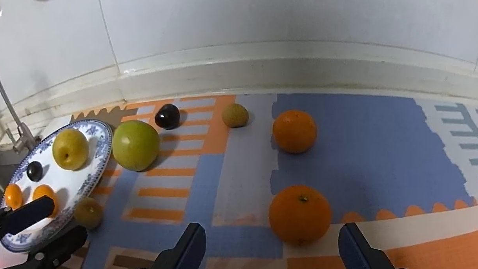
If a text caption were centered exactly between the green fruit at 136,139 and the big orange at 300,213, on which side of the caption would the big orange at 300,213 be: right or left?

right

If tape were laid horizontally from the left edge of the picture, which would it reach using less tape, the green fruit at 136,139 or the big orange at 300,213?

the green fruit

